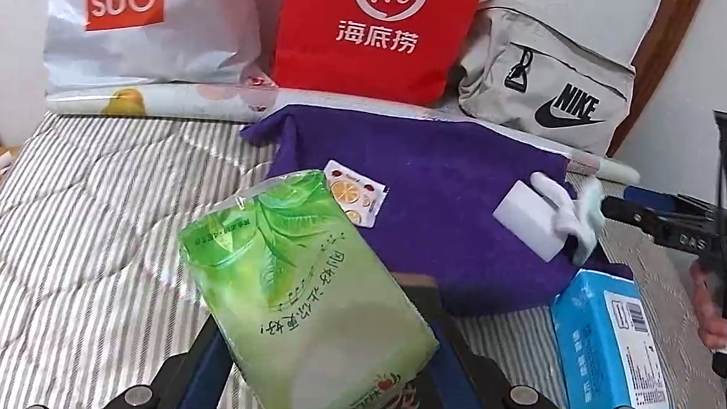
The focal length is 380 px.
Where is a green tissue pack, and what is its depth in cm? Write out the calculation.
Pixel: (306, 307)
Edges: (231, 351), (377, 258)
Apparent span = sqrt((377 - 231)**2 + (351 - 258)**2) = 173 px
True span ~ 5.0 cm
Distance = focal length * true span / apparent span = 380 * 5.0 / 173 = 11.0 cm
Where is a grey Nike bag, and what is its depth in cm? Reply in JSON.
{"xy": [548, 84], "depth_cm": 43.7}
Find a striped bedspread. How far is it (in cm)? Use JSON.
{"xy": [58, 258], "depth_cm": 24.3}
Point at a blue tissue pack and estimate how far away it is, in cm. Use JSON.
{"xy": [610, 345], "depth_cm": 22.8}
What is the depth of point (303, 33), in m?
0.398
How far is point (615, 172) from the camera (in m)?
0.508
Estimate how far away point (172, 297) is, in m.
0.250
